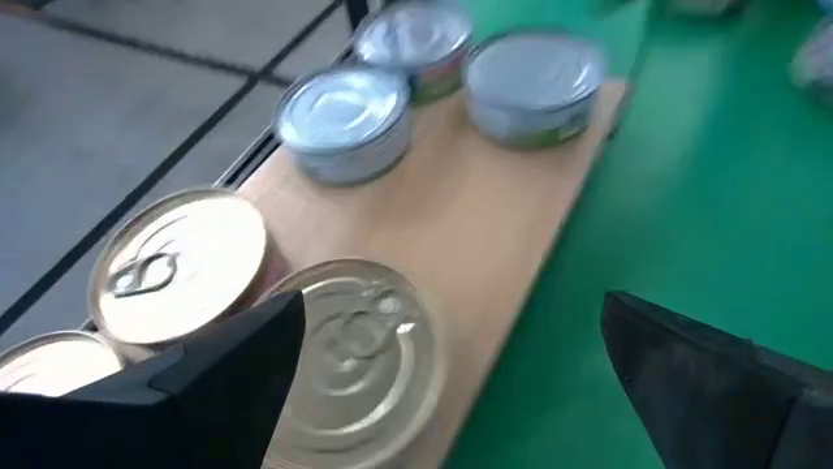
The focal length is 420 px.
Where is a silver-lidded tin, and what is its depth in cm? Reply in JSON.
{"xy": [342, 119], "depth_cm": 25.3}
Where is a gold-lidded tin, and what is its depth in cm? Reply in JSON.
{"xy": [180, 262], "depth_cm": 19.4}
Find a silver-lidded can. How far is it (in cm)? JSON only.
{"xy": [534, 72], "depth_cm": 25.4}
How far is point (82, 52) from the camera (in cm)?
227.4
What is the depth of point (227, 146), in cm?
167.8
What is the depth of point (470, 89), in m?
0.26
